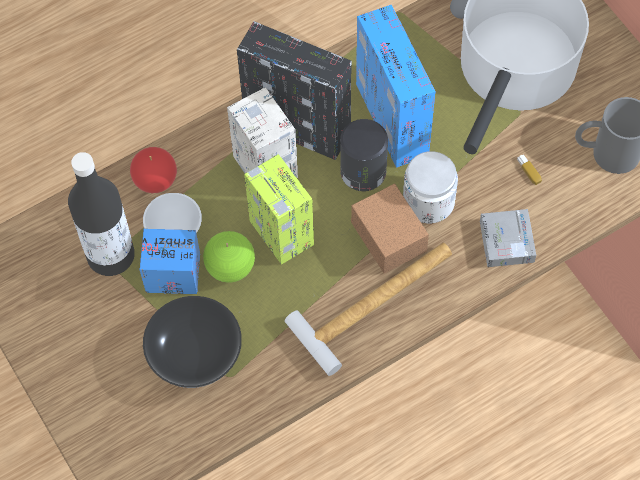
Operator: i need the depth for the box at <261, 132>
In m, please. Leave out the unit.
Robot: 2.39
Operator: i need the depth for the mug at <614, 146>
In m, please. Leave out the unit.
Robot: 2.46
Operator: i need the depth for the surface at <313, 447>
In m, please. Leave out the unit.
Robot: 3.28
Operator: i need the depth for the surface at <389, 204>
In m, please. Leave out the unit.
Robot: 2.44
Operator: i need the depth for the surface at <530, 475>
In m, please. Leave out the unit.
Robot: 3.25
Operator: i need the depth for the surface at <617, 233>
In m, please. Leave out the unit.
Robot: 3.12
